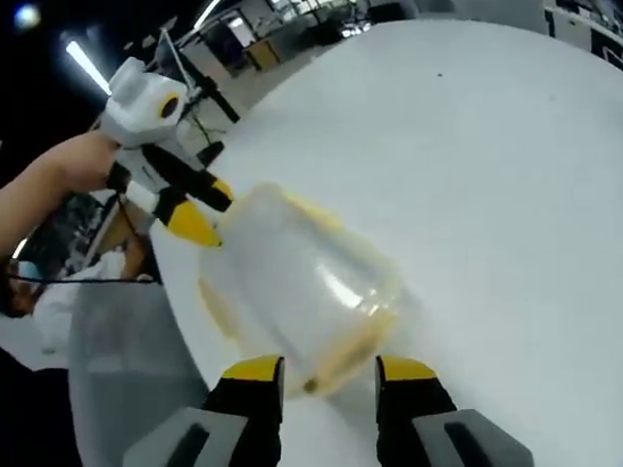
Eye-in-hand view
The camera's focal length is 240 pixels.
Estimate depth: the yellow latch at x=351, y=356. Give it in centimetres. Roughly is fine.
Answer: approx. 18 cm
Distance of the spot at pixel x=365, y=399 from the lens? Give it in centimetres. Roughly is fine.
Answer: approx. 16 cm
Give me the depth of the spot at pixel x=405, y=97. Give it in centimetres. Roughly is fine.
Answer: approx. 33 cm
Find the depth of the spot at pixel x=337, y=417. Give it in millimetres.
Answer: approx. 156 mm
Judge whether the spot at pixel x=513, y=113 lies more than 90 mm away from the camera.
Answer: yes
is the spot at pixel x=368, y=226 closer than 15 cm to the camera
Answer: no
